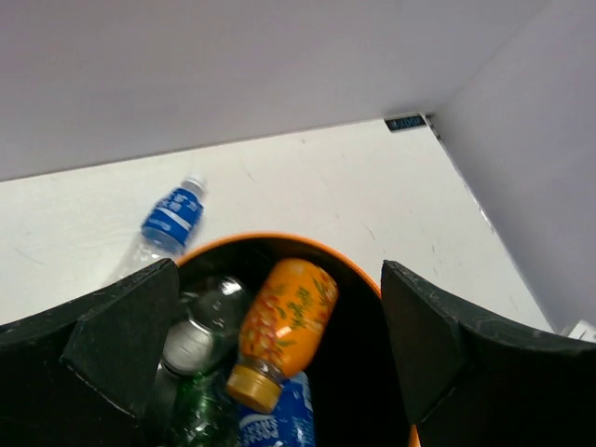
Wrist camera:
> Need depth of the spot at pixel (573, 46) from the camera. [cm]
60.0 centimetres
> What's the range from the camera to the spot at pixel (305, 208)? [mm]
619 millimetres
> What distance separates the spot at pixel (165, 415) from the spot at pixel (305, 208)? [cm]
38.6 centimetres
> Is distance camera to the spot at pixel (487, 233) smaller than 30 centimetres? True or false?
false
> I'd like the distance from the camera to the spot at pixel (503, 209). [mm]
771 millimetres
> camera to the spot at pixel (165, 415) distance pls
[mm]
315 millimetres
